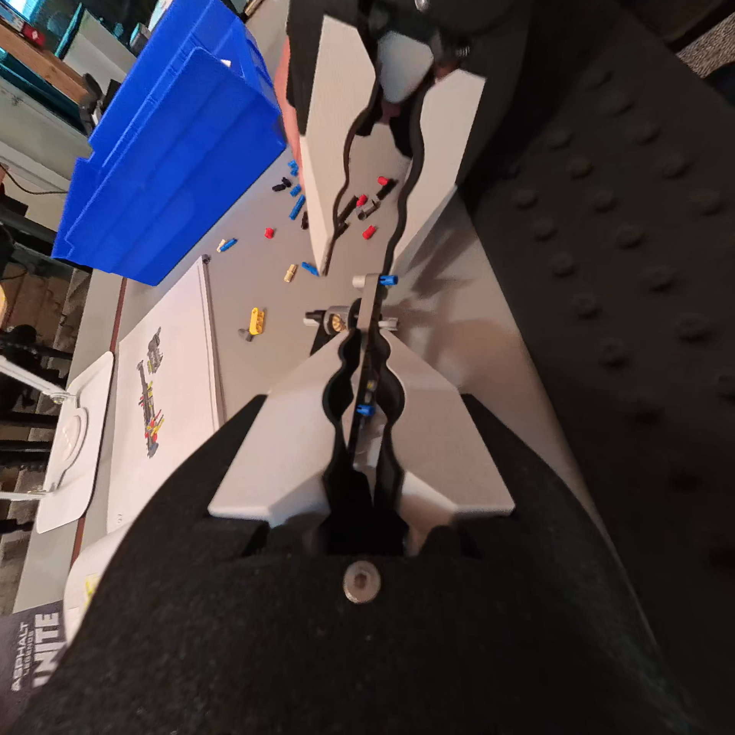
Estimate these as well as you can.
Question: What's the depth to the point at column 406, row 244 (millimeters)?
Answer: about 161 mm

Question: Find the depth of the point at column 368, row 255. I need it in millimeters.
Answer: about 227 mm

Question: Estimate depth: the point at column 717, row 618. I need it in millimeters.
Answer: about 89 mm

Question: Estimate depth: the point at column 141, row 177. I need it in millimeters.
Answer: about 308 mm

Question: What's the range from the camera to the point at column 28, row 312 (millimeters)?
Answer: about 2981 mm

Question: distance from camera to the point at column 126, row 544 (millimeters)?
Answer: about 58 mm

